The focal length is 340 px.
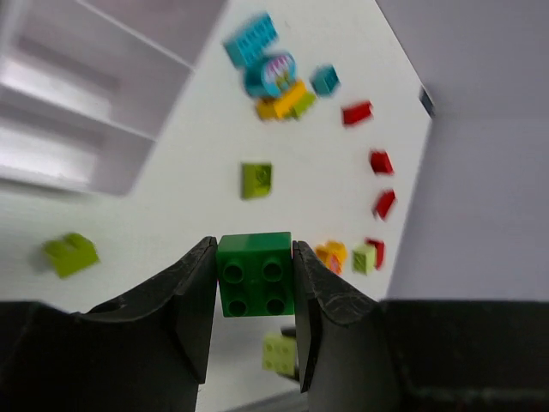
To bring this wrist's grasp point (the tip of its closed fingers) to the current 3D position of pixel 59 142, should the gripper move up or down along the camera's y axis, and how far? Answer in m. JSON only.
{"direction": "up", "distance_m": 0.071}

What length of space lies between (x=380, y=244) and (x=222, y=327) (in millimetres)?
397

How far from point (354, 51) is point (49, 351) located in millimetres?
612

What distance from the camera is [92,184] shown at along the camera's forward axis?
286mm

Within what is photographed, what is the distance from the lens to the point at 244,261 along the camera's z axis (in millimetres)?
132

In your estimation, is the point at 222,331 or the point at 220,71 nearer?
the point at 220,71

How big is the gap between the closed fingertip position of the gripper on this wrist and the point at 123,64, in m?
0.172

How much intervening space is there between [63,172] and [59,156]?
0.044 ft

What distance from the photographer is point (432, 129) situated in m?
0.932

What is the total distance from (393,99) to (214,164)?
47.5cm

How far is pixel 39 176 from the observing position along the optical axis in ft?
0.818

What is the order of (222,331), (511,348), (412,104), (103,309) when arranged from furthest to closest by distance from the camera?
(412,104)
(222,331)
(103,309)
(511,348)

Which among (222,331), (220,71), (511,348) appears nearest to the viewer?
(511,348)

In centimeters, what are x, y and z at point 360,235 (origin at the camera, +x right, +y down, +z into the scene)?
(19.1, 5.4, 69.4)

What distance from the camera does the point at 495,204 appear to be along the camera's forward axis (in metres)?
0.802

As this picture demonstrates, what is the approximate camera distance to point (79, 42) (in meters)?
0.217

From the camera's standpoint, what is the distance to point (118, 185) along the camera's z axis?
0.837 feet

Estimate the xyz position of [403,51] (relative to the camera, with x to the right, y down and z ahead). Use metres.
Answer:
(0.278, -0.324, 0.684)

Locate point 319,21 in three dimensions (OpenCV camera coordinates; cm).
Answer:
(7.4, -26.9, 47.7)

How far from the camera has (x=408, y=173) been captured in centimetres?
82.5

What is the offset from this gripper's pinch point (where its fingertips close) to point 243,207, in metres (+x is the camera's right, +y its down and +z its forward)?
(-0.027, -0.019, 0.286)

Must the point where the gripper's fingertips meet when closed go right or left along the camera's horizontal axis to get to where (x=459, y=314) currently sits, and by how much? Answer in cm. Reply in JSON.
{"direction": "right", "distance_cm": 2.4}

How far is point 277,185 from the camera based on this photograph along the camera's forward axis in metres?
0.477

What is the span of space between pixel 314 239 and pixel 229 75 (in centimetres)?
30.3

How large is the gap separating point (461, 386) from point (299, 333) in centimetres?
8.8

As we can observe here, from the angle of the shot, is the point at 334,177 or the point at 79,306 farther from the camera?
the point at 334,177

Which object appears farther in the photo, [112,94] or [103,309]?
[112,94]
